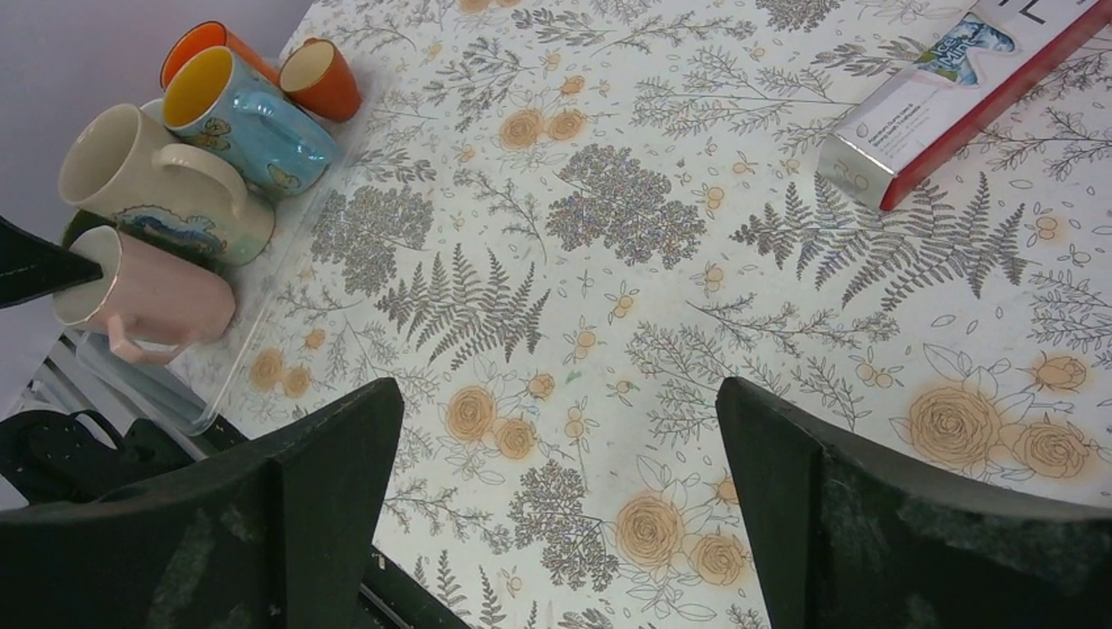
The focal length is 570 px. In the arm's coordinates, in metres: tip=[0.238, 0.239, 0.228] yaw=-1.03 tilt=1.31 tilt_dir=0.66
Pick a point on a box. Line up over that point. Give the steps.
Box: at (1012, 38)
Spot straight below the gripper: (706, 486)
Error right in the image ≈ 0.196 m
Error up in the image ≈ 0.219 m
Image right, in the arm's axes = (cos(yaw), sin(yaw)) = (cos(-1.03), sin(-1.03)) = (0.515, -0.857)
Image up, in the arm's axes = (-sin(yaw), cos(yaw)) = (0.857, 0.515)
Move = error right * image right + error up * image up = 0.196 * (0.515, -0.857) + 0.219 * (0.857, 0.515) = (0.289, -0.055) m
Goal = tip + move = (0.238, 0.239) + (0.289, -0.055) = (0.527, 0.184) m
Distance to move = sqrt(0.289^2 + (-0.055)^2) = 0.294 m
Lined up to begin with (within 0.02 m)? 0.294 >= 0.02, so no
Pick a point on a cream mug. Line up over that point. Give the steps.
Cream mug: at (144, 180)
Spot straight below the gripper: (706, 486)
Error right in the image ≈ -0.380 m
Error up in the image ≈ 0.231 m
Image right, in the arm's axes = (cos(yaw), sin(yaw)) = (cos(-1.03), sin(-1.03)) = (0.515, -0.857)
Image up, in the arm's axes = (-sin(yaw), cos(yaw)) = (0.857, 0.515)
Move = error right * image right + error up * image up = -0.380 * (0.515, -0.857) + 0.231 * (0.857, 0.515) = (0.002, 0.445) m
Goal = tip + move = (0.238, 0.239) + (0.002, 0.445) = (0.240, 0.684) m
Distance to move = sqrt(0.002^2 + 0.445^2) = 0.445 m
Lined up to begin with (within 0.02 m)? 0.445 >= 0.02, so no
